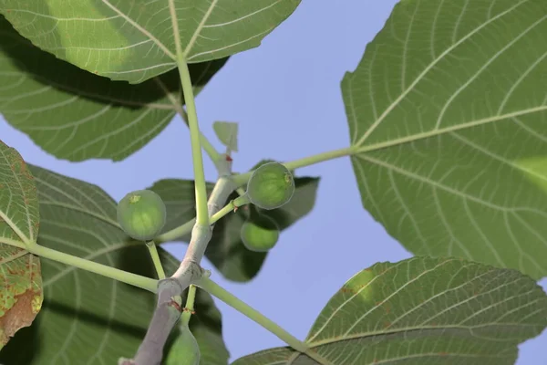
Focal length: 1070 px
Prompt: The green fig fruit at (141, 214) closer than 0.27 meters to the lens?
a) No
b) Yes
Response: a) No

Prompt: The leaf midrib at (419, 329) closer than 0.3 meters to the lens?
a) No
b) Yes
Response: a) No

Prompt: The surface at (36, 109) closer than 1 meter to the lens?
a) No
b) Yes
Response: b) Yes

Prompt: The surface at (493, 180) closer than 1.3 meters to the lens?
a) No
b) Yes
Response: b) Yes

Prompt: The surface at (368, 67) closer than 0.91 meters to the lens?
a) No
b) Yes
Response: b) Yes

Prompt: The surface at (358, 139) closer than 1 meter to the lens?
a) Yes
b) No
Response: a) Yes

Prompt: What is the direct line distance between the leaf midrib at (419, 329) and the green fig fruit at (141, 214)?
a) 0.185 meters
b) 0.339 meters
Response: a) 0.185 meters

